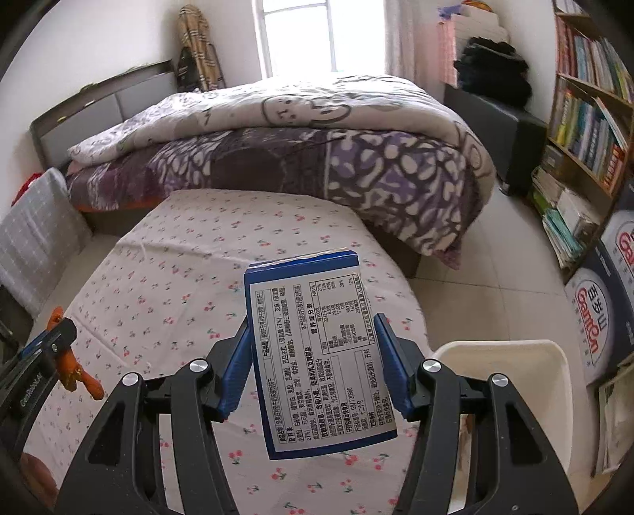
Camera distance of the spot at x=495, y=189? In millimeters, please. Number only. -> 891
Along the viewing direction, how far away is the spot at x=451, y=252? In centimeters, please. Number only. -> 41.9
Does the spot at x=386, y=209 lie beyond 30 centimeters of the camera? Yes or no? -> yes
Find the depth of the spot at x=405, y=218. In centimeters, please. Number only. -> 41.0
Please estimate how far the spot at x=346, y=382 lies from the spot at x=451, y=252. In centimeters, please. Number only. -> 41.6
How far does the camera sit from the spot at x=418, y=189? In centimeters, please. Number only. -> 37.8
